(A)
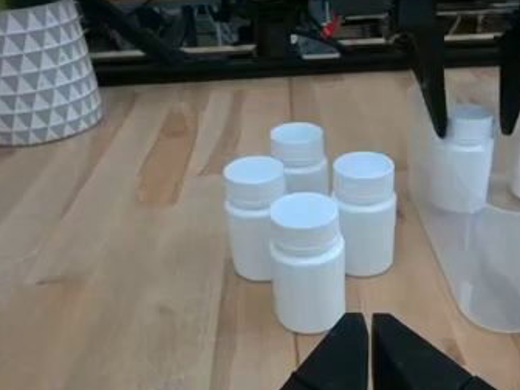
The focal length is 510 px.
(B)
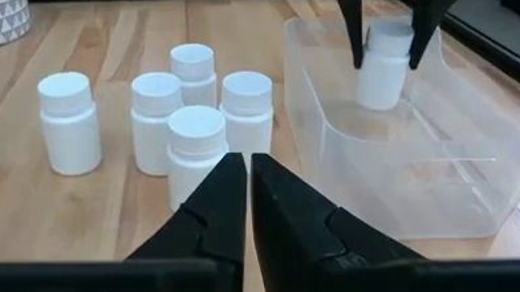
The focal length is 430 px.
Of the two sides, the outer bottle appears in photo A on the right.
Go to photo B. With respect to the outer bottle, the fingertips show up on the right side of the frame.
